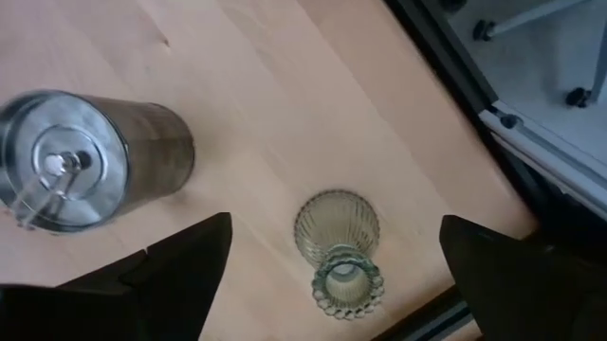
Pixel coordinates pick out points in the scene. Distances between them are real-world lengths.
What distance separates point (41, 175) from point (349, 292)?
0.574 feet

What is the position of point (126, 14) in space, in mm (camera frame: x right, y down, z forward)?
(-137, -121, 231)

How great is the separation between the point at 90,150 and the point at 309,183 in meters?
0.146

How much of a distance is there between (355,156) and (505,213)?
131 mm

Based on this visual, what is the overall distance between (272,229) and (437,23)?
20.2cm

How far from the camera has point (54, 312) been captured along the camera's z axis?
41 mm

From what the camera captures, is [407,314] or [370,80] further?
[407,314]

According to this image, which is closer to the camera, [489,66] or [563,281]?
[563,281]

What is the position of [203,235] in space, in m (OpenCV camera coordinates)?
(-0.028, 0.017, 0.084)

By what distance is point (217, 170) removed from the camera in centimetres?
24.7

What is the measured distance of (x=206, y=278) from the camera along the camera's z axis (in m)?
0.087

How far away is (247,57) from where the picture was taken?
0.765ft

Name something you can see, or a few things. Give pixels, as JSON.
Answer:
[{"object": "olive-green glass holder", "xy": [339, 251]}]

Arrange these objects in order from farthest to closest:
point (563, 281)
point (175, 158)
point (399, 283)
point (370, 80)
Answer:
point (399, 283)
point (370, 80)
point (175, 158)
point (563, 281)

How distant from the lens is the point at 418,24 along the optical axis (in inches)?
8.80

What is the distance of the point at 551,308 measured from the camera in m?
0.063

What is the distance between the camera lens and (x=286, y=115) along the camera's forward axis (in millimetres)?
239

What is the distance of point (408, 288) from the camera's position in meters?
0.258
